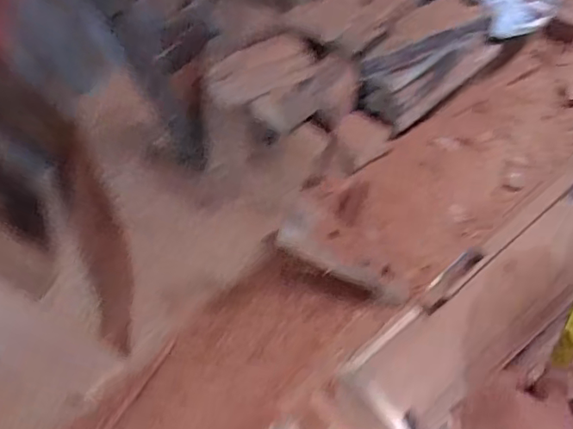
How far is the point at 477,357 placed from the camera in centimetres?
47.8

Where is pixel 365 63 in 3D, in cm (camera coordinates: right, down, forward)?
(17.6, -32.6, 123.8)

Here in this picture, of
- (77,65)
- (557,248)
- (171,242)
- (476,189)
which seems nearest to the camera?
(557,248)

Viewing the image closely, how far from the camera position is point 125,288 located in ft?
3.796

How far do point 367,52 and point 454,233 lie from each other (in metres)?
0.468

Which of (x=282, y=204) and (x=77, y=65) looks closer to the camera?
(x=77, y=65)

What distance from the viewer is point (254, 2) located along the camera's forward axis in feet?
3.732

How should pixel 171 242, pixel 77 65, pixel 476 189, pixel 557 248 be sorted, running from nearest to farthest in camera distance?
pixel 557 248, pixel 77 65, pixel 171 242, pixel 476 189

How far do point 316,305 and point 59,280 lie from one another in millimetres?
487

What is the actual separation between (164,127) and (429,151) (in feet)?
2.045

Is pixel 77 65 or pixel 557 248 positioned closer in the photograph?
pixel 557 248

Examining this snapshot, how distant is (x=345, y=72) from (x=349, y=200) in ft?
0.884

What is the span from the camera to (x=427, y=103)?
4.518ft

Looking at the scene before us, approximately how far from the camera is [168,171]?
3.827 ft

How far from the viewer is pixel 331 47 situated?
46.36 inches

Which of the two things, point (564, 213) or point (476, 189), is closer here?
point (564, 213)

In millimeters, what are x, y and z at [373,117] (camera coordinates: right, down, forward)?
(209, -227, 1332)

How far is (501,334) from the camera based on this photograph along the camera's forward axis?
483mm

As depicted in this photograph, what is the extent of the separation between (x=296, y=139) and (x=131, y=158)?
1.064ft

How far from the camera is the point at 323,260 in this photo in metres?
1.138

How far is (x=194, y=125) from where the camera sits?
1149mm

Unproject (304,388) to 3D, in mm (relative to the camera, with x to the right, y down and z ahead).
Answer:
(36, 336, 1054)

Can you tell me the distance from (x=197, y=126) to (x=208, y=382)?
0.501 m
